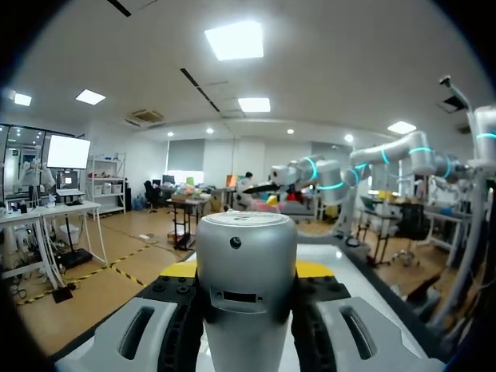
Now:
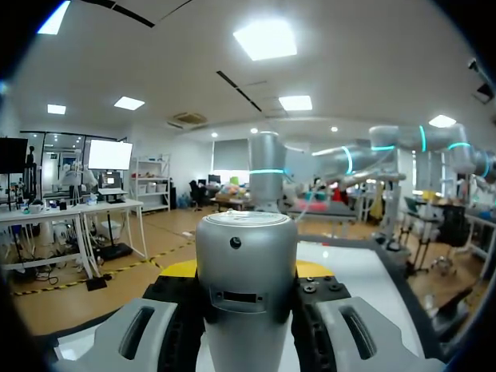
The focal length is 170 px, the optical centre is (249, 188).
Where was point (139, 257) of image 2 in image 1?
[99, 263]
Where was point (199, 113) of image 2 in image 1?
[157, 111]
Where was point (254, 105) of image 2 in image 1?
[212, 105]
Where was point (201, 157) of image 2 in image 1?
[156, 157]
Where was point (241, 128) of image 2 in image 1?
[197, 127]
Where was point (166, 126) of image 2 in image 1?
[124, 123]
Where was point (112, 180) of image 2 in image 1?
[69, 180]
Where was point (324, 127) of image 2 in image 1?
[280, 129]
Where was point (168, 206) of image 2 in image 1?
[123, 208]
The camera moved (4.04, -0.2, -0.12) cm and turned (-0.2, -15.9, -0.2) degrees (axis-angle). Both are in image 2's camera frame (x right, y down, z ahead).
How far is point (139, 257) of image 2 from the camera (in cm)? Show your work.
Match in image 1: (99, 263)
Lens distortion: too large to triangulate
Estimated depth ≈ 174.7 cm
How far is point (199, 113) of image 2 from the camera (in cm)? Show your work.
Match in image 1: (157, 111)
Lens distortion: too large to triangulate
Estimated depth ≈ 375.2 cm
